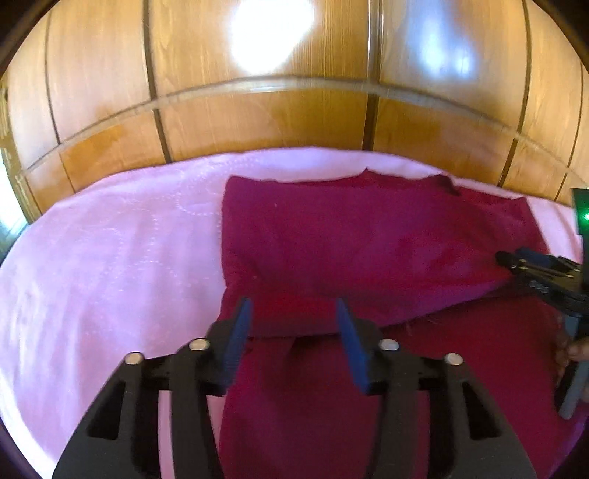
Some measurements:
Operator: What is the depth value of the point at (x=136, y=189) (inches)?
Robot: 12.5 in
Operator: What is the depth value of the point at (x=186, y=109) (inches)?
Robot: 13.6 in
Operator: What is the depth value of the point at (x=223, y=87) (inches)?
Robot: 12.7 in
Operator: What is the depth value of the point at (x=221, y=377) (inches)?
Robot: 2.5 in
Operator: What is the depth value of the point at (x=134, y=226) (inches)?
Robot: 9.8 in
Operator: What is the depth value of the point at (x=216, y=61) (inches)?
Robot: 11.1 in
